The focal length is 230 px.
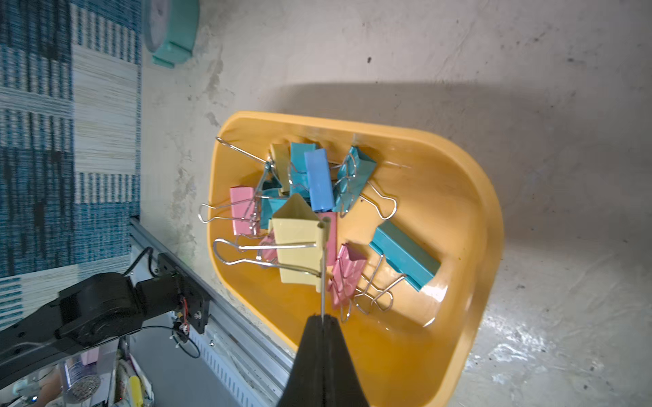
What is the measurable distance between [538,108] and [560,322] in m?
0.121

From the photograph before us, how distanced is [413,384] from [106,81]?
77.3 centimetres

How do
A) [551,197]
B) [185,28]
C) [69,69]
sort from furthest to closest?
[69,69] > [185,28] > [551,197]

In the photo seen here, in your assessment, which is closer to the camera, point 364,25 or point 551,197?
point 551,197

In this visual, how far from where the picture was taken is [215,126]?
35.3 cm

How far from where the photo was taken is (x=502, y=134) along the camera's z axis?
0.149 meters

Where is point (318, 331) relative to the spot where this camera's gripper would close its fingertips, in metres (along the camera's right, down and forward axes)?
(-0.002, -0.006, -0.012)

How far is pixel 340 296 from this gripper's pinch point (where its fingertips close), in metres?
0.117

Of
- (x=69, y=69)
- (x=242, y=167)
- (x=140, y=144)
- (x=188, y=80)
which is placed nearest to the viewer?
(x=242, y=167)

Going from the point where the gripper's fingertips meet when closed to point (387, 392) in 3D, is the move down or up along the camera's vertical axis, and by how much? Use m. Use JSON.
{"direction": "down", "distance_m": 0.067}

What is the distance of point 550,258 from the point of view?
138 millimetres

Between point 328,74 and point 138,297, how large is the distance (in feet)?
1.431

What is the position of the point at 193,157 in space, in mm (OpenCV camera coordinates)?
(-226, -73, 402)

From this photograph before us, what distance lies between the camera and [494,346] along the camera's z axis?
158mm

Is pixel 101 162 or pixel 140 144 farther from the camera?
pixel 140 144

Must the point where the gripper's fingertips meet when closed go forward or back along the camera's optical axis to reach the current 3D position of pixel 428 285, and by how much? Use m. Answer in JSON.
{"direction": "forward", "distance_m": 0.084}

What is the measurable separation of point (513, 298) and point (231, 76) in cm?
37.8

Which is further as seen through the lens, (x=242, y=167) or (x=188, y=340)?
(x=188, y=340)

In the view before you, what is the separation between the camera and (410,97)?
7.16 inches

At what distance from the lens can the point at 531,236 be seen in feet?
0.470

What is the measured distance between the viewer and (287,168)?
0.238 metres

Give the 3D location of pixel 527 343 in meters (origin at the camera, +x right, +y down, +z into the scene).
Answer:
(0.132, 0.085, 0.147)

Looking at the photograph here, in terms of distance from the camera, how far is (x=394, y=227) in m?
0.185

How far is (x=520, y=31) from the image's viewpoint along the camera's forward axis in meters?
0.141

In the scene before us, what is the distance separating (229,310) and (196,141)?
0.267m

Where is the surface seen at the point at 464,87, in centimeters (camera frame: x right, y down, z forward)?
(9.9, -7.4, 16.0)

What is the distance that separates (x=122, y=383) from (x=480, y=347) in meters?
0.872
